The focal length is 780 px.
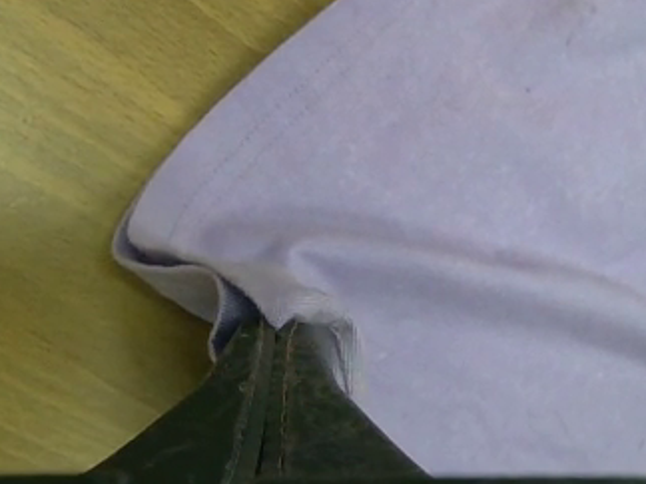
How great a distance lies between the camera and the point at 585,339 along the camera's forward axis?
0.282 metres

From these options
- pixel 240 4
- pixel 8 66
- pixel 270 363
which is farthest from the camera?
pixel 240 4

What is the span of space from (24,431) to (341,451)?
0.475 feet

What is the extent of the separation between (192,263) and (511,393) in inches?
4.97

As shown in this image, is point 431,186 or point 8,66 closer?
point 8,66

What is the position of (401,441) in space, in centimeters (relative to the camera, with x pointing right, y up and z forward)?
(2.5, -6.4, 25.2)

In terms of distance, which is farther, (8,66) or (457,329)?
(457,329)

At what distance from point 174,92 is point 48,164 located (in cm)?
4.0

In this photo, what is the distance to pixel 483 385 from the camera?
0.267 metres

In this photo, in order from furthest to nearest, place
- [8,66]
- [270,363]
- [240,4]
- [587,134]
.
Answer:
[587,134], [240,4], [8,66], [270,363]

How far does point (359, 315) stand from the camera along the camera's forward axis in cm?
24.5

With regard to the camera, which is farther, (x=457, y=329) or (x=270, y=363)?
(x=457, y=329)

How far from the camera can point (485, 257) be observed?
0.262m

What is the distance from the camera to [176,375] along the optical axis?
0.219 metres

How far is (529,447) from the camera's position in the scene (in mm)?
275

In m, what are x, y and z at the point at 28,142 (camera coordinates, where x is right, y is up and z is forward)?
(-0.076, 0.026, 0.201)

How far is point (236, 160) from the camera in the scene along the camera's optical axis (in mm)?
222

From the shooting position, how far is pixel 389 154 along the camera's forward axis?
24.7 centimetres

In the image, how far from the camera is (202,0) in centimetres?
22.1

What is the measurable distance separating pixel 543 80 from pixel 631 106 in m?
0.042

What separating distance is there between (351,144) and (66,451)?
0.120 metres

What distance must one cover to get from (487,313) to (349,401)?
0.563 feet

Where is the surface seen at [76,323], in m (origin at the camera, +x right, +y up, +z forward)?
(-0.066, -0.022, 0.207)
